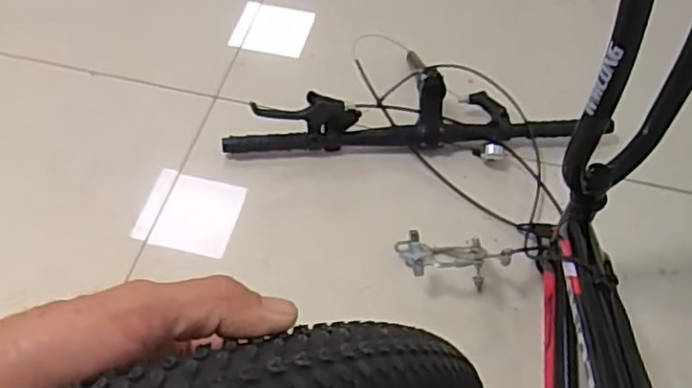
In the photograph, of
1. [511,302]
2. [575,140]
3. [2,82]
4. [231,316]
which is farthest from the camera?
[2,82]

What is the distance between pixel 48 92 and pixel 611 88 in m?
0.823

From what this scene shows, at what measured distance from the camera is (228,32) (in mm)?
1732

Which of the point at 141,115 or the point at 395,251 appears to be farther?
the point at 141,115

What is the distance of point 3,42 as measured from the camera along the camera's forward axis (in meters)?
1.099

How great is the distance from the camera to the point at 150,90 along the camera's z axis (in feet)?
3.344

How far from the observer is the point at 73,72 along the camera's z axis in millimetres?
1064

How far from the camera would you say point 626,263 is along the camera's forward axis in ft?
2.766

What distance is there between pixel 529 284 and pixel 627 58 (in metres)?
0.370

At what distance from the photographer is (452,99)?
0.979 metres

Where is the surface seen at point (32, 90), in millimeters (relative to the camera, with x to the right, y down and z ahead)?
(-495, -163, 1011)

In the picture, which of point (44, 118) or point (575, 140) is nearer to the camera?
point (575, 140)

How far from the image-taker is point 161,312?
24.2 centimetres

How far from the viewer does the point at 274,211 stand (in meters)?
0.908

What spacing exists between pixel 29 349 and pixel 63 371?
0.015 m

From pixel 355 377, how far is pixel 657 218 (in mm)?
727

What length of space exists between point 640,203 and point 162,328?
0.788m

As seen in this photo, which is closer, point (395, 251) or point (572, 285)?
point (572, 285)

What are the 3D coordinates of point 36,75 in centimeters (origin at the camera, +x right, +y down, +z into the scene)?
(-50.8, -19.4, 105.5)

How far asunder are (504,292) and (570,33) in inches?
25.60

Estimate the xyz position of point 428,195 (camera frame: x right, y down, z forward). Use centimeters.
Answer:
(11.5, 0.2, 89.5)

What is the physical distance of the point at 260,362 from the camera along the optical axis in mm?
241

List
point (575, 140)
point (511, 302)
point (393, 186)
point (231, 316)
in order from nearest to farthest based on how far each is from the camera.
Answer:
point (231, 316) < point (575, 140) < point (511, 302) < point (393, 186)
